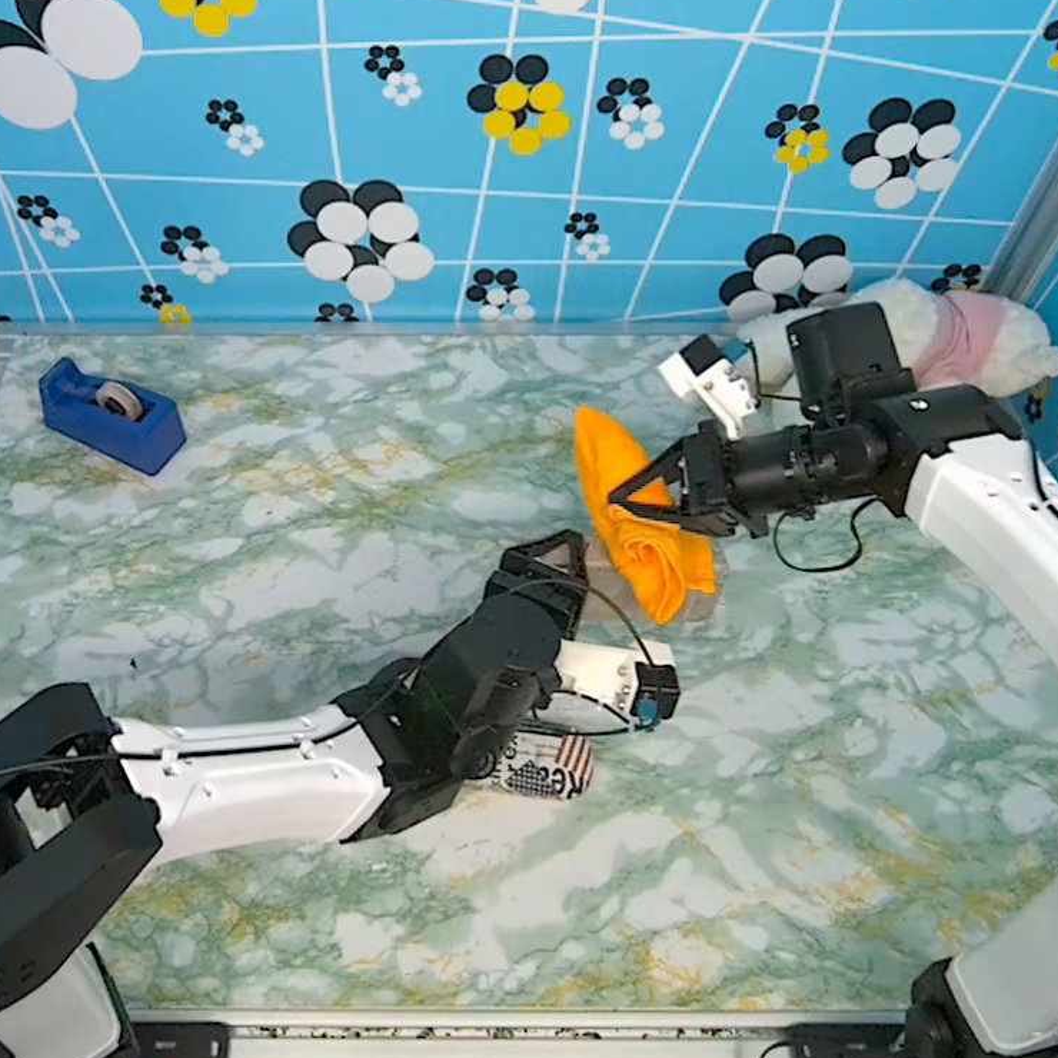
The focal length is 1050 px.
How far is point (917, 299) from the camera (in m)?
1.098
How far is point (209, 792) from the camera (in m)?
0.504
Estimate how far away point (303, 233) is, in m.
1.172
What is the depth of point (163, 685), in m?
0.954
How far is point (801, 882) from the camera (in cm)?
84.0
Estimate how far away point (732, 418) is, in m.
0.758
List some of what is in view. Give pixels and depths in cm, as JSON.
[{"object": "blue tape dispenser", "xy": [137, 429], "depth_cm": 107.1}]
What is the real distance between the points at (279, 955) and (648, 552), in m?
0.421
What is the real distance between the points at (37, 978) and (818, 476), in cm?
54.1
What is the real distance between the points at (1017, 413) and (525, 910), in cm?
80.9
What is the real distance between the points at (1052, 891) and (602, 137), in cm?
76.7
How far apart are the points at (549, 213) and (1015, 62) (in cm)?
46.5
